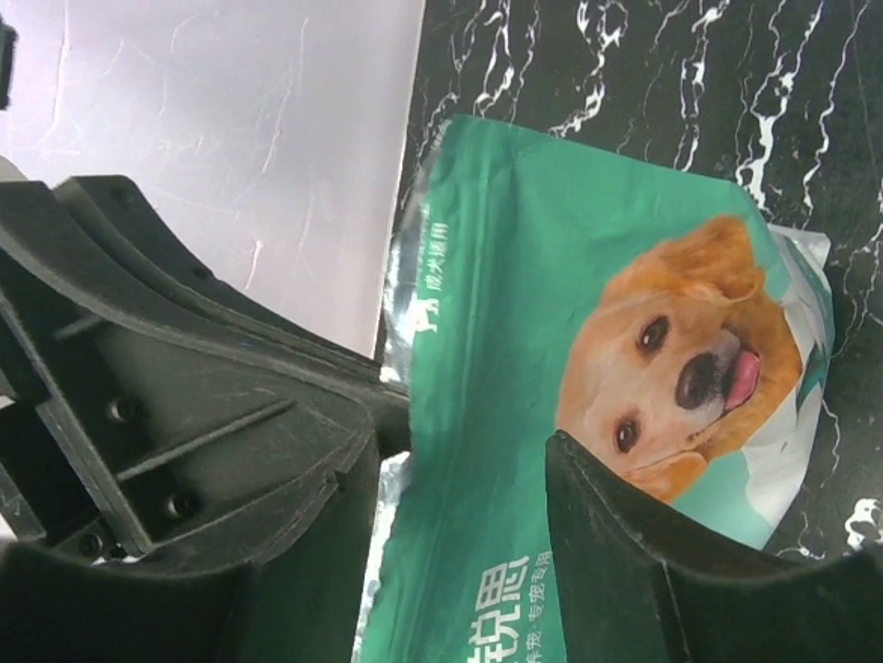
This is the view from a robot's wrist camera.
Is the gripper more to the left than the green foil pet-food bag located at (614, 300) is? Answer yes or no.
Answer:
Yes.
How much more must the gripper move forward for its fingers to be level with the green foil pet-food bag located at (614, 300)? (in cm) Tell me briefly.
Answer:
Still 5.5 cm.
